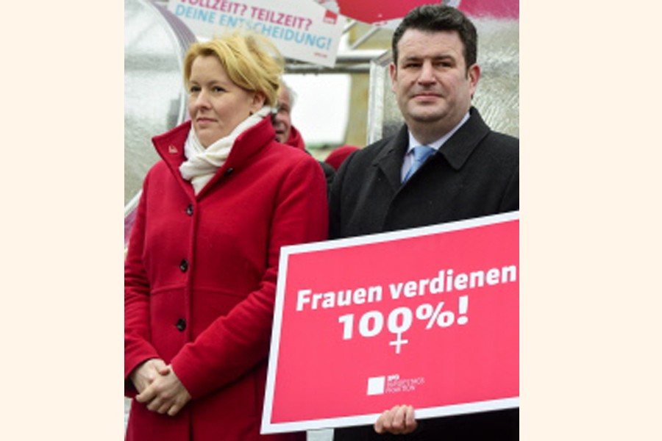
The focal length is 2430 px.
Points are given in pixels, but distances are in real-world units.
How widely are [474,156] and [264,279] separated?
0.65 m

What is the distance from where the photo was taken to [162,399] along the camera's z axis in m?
6.32

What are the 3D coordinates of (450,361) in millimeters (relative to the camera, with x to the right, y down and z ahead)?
(279, 331, 5664)

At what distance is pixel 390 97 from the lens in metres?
9.59

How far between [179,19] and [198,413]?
481 centimetres

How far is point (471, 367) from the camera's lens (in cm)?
559

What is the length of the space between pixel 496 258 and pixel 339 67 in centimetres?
681

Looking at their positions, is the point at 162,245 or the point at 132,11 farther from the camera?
the point at 132,11

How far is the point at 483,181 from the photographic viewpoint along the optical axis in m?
6.35

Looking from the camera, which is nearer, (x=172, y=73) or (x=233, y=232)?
(x=233, y=232)

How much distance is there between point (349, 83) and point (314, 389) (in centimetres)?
992

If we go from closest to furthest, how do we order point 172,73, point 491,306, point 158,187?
point 491,306
point 158,187
point 172,73

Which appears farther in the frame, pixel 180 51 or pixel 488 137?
pixel 180 51

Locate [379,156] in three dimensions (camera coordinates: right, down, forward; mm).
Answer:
(139, -183, 6879)

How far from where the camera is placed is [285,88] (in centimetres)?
973

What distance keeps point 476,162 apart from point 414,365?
2.94 ft

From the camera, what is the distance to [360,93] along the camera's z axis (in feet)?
66.7

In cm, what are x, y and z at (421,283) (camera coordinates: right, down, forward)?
(22, 15, 593)

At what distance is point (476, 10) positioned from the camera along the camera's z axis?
9.07 metres

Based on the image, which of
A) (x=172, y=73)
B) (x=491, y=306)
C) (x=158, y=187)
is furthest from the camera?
(x=172, y=73)

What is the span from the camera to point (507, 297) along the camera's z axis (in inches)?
223

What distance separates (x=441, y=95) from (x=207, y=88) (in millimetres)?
674

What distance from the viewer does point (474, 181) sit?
6375 millimetres
